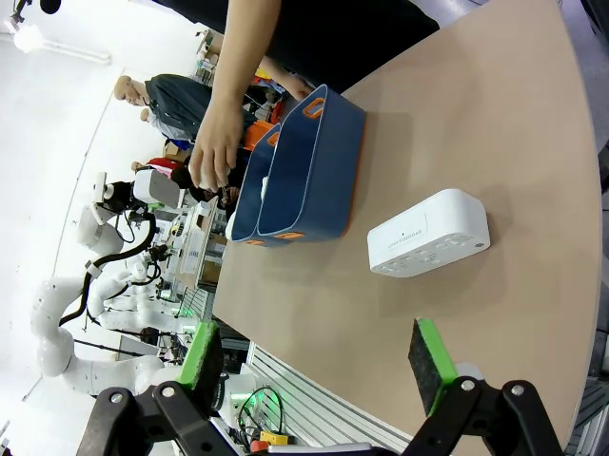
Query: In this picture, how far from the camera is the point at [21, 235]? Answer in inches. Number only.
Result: 157.8
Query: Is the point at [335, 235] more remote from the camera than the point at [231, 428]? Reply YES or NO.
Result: NO
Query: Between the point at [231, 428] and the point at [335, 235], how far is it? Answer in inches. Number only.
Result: 36.0
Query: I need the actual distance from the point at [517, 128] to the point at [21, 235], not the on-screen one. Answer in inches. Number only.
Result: 231.5
